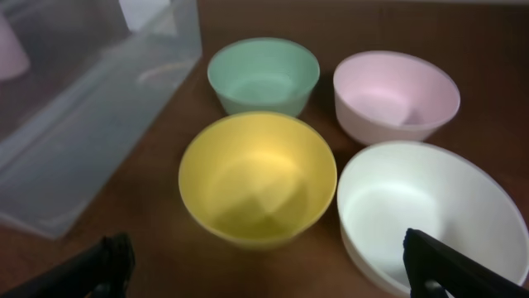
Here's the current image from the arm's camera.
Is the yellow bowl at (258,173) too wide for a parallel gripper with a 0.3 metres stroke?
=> No.
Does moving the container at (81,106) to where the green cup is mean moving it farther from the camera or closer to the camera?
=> Farther.
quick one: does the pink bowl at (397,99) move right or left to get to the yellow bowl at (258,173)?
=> Left.
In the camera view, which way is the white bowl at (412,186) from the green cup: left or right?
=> Right.
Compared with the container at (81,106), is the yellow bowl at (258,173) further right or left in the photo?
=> Right.
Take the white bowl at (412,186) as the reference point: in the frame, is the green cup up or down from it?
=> Up.
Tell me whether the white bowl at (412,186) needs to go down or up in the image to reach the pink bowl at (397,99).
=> Up.
